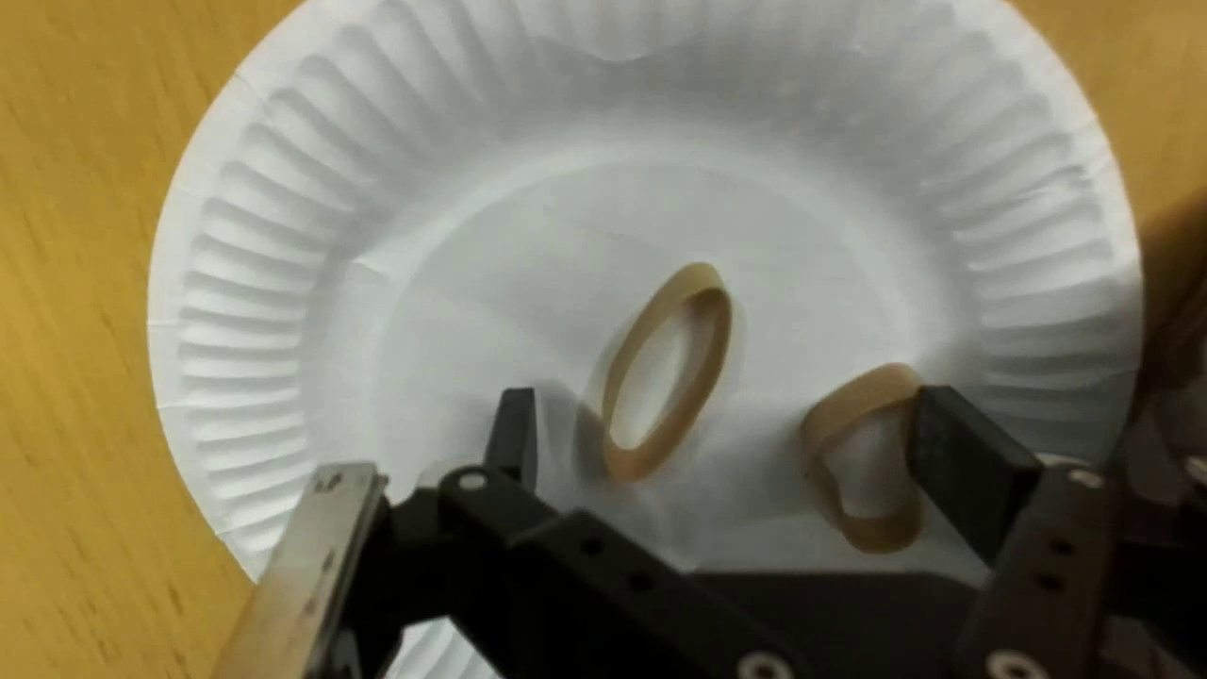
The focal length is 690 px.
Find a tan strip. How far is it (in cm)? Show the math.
Location: (693, 286)
Opposite edges: (620, 348), (708, 398)
Size in the image = sqrt((708 - 620)**2 + (398 - 348)**2) = 101 px
Real size ~ 2.6 cm
Depth = focal length * real size / size in the image = 690 * 2.6 / 101 = 17.8 cm
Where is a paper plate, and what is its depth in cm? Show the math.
Location: (467, 163)
Opposite edges: (150, 288), (1139, 288)
Size in the image = 1139 - 150 = 989 px
Real size ~ 21.9 cm
Depth = focal length * real size / size in the image = 690 * 21.9 / 989 = 15.3 cm
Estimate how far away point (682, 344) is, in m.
0.170
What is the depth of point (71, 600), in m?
0.215
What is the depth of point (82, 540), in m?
0.204
